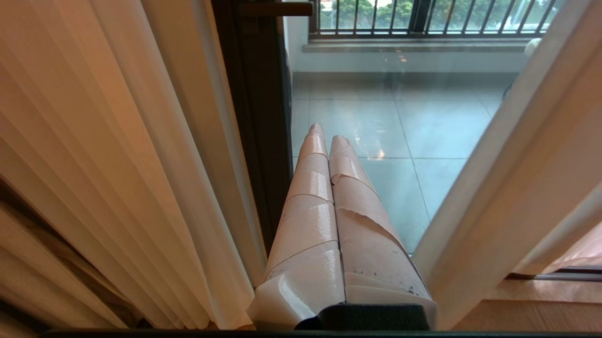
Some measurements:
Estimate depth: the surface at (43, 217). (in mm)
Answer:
580
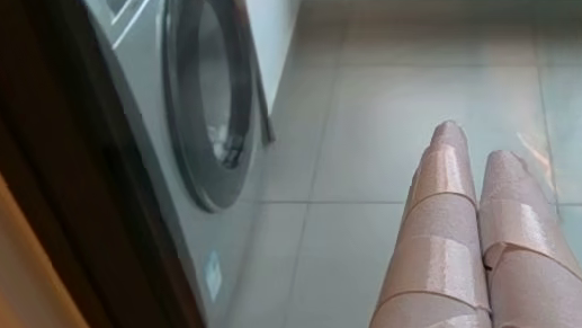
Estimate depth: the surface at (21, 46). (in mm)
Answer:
678
